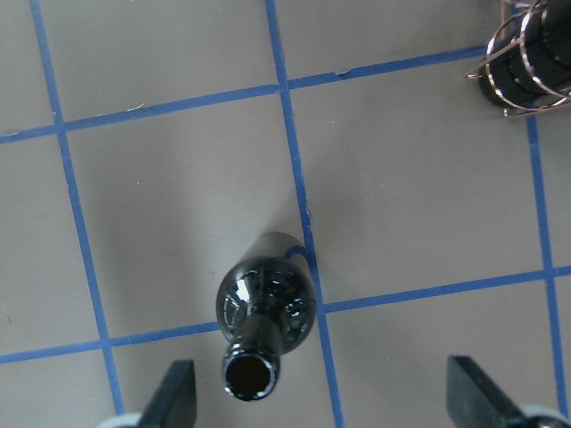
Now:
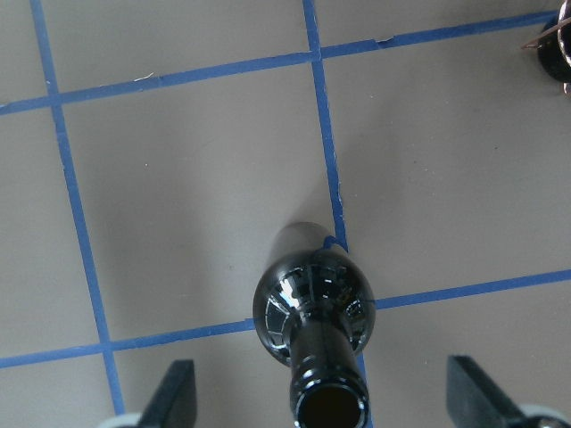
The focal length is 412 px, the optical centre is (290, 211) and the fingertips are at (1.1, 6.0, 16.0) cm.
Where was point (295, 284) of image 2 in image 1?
[249, 284]
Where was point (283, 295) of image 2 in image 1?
[238, 293]
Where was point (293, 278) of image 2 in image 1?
[247, 279]
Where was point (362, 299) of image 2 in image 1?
[304, 298]
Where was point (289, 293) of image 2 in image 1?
[243, 292]
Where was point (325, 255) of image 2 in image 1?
[276, 261]
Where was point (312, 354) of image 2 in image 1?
[243, 334]
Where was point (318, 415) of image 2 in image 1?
[240, 377]
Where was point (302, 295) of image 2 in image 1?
[253, 293]
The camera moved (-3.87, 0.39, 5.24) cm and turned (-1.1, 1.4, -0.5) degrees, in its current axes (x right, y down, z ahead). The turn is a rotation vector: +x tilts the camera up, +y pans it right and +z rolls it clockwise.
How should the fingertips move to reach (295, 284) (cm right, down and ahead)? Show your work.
Same point in image 1: (249, 284)
Lens distortion: small
Corrected for the turn = (249, 284) rotated by (1.1, -1.4, 0.5) degrees = (238, 276)
Disparity in x = 238 − 295 = -57 px
Pixels from centre = 238 − 290 = -52 px
Depth = (focal length × move right − pixels from centre × move ahead) / disparity = (412 × (-3.87) − (-52) × 5.24) / (-57) = (-1594.44 − (-272.48)) / (-57) = -1321.96 / (-57) = 23.2 cm
Right of the camera = (x − centre x) × depth / focal length = (295 − 290) × 23.2 / 412 = 0.3 cm
Down from the camera = (y − centre y) × depth / focal length = (284 − 211) × 23.2 / 412 = 4.1 cm
From the fingertips = (right, down, depth) − fingertips = (0.3, 4.1, 23.2) − (1.1, 6.0, 16.0) = (-0.8, -1.9, 7.2) cm
Would the fingertips close on that exact spot? no
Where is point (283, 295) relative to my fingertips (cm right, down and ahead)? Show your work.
Same point in image 1: (238, 293)
Lens distortion: small
Corrected for the turn = (238, 293) rotated by (1.1, -1.4, 0.5) degrees = (227, 285)
Disparity in x = 227 − 283 = -56 px
Pixels from centre = 227 − 290 = -63 px
Depth = (focal length × move right − pixels from centre × move ahead) / disparity = (412 × (-3.87) − (-63) × 5.24) / (-56) = (-1594.44 − (-330.12)) / (-56) = -1264.32 / (-56) = 22.6 cm
Right of the camera = (x − centre x) × depth / focal length = (283 − 290) × 22.6 / 412 = -0.4 cm
Down from the camera = (y − centre y) × depth / focal length = (295 − 211) × 22.6 / 412 = 4.6 cm
From the fingertips = (right, down, depth) − fingertips = (-0.4, 4.6, 22.6) − (1.1, 6.0, 16.0) = (-1.5, -1.4, 6.6) cm
Would the fingertips close on that exact spot? no
